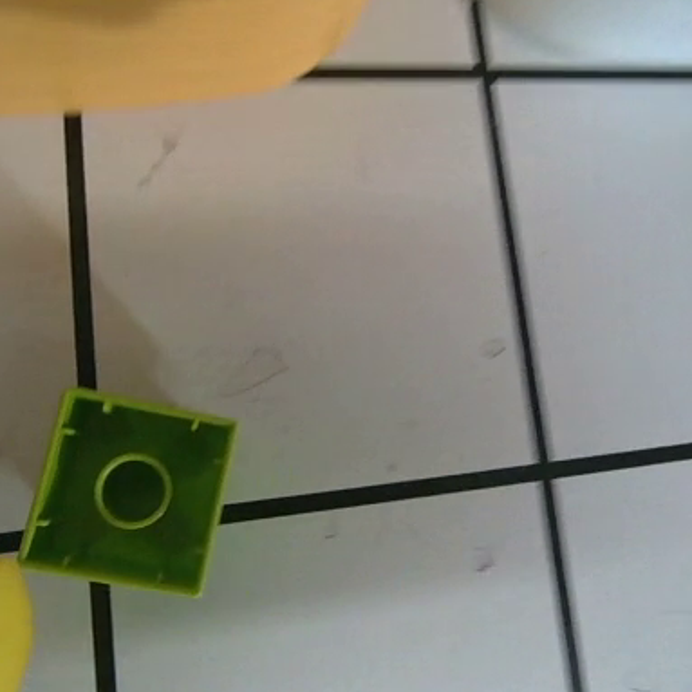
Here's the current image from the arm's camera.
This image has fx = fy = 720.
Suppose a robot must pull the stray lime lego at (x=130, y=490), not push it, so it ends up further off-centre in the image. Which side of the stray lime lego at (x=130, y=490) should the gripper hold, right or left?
left
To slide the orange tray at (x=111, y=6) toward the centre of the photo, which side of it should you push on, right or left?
left
